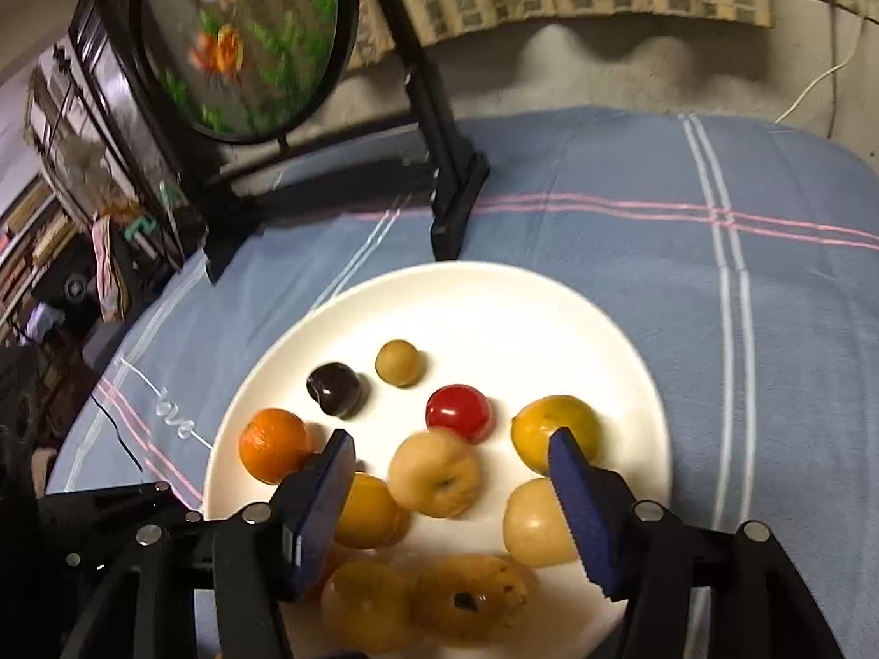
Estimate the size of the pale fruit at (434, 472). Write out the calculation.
Physical size ~ 4.4 cm
Edge pixels: (390, 461), (483, 484)
Size in pixels = sqrt((483 - 390)**2 + (484 - 461)**2) = 96 px
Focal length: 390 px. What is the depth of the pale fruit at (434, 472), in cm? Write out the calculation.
Distance from the camera = focal length * physical size / size in pixels = 390 * 4.4 / 96 = 17.9 cm
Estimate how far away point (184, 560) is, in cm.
6.0
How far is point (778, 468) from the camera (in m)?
0.13
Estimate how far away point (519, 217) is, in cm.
30.6
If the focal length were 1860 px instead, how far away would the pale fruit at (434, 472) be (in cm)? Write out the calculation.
Distance from the camera = focal length * physical size / size in pixels = 1860 * 4.4 / 96 = 85.3 cm
